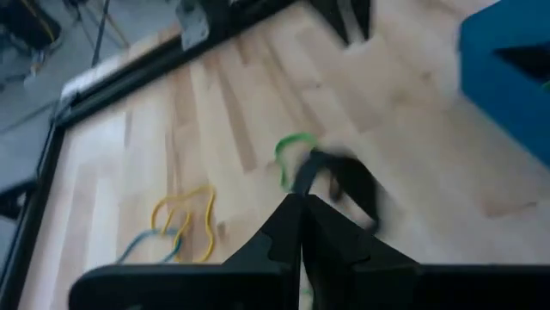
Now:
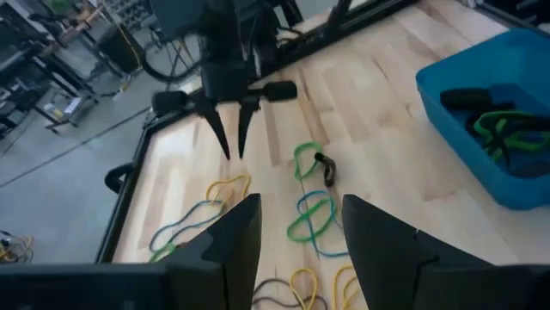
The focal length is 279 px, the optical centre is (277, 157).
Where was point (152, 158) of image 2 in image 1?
[67, 166]
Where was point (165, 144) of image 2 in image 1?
[85, 145]
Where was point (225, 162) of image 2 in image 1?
[175, 169]
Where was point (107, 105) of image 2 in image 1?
[17, 91]
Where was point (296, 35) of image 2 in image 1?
out of view
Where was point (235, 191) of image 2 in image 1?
[195, 213]
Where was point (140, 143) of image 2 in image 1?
[46, 146]
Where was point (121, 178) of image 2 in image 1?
[19, 201]
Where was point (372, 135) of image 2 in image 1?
[385, 120]
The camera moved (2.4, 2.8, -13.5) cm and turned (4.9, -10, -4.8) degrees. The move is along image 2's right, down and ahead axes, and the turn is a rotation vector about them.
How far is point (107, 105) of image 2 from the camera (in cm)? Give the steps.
In image 1: (17, 91)
Lens distortion: small
With the camera's turn undone = (17, 91) rotated by (-4.9, 10, 4.8) degrees = (104, 106)
Shift in x = 104 - 107 = -3 px, too small to triangulate
Depth ≈ 388.9 cm
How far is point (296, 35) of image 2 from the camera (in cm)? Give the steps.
In image 1: out of view, so can't triangulate
Depth ≈ 67.2 cm
